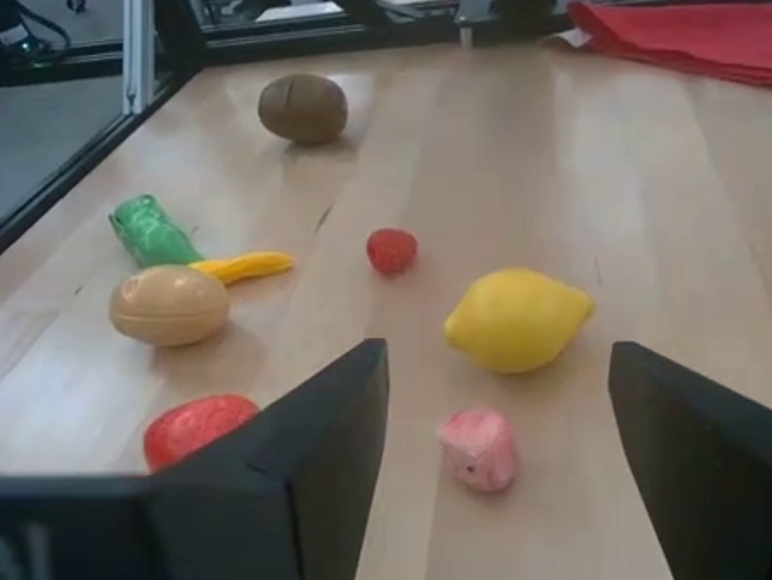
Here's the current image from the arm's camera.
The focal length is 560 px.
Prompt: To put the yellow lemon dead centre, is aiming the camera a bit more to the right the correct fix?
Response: yes

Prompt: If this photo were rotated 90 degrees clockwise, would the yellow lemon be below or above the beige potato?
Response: below

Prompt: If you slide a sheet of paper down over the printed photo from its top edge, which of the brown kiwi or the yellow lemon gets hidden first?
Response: the brown kiwi

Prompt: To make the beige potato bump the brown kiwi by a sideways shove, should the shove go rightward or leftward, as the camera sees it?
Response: rightward

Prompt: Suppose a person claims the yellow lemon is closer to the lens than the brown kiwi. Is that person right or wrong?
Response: right

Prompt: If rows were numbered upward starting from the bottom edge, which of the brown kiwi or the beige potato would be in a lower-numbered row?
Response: the beige potato

